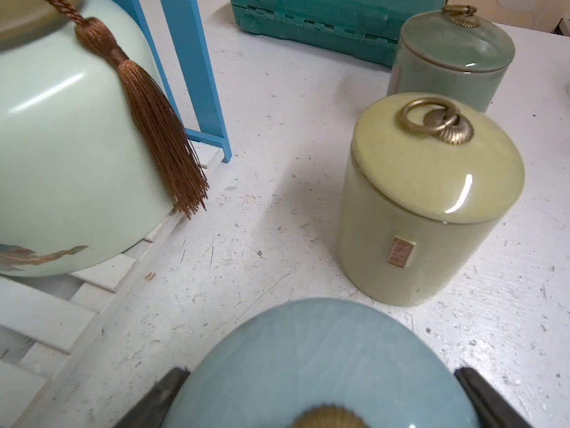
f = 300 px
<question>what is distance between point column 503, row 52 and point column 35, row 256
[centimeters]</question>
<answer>~29.3 centimeters</answer>
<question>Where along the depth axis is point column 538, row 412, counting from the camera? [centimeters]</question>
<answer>13.9 centimeters.</answer>
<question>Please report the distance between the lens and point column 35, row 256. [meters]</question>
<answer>That's 0.163 meters.</answer>
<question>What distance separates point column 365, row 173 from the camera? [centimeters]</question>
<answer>That's 12.6 centimeters.</answer>
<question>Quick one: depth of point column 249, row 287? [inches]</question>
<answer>It's 7.4 inches away.</answer>
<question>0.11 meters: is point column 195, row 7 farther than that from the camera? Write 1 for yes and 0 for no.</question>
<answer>1</answer>
